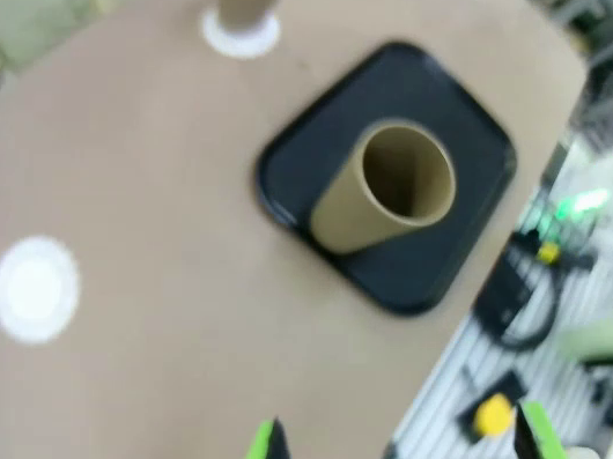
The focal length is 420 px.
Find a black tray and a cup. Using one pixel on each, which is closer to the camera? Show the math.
Black tray: at (406, 272), depth ≈ 48.2 cm
Cup: at (393, 187), depth ≈ 40.2 cm
Comparison: 40.2 < 48.2
Answer: cup
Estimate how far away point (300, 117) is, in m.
0.447
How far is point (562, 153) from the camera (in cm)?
86.8
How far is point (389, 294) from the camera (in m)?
0.467
